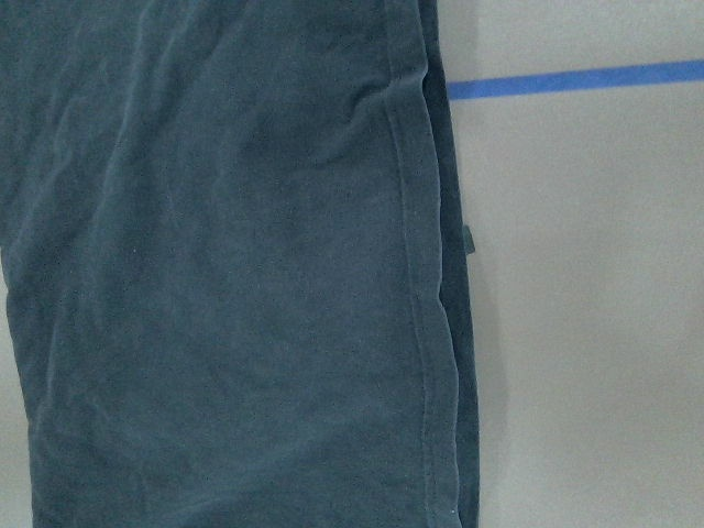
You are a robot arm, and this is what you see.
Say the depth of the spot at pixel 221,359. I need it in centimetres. 34.1 cm
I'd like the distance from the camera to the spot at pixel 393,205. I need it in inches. 11.5 in
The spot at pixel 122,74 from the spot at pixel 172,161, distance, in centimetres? 6.9 cm
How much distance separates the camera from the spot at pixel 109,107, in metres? 0.349 m
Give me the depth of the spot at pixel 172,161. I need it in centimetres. 33.7 cm
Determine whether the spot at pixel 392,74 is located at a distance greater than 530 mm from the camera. no
